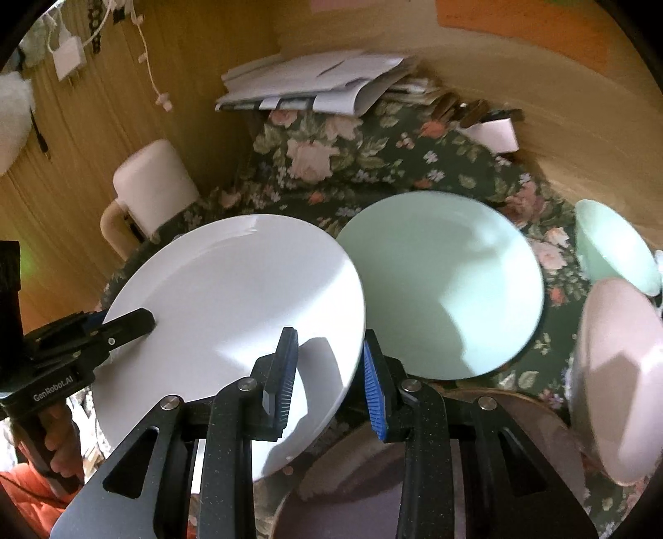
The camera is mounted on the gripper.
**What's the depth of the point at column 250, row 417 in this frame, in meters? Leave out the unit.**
0.067

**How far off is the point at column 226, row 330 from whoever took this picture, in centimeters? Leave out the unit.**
15.0

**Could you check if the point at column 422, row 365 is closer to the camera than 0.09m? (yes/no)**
No.

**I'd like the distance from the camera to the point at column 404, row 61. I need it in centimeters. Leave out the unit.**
18.1

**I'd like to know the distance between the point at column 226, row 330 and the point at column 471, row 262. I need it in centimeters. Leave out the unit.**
20.2

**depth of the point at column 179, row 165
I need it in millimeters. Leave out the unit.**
227

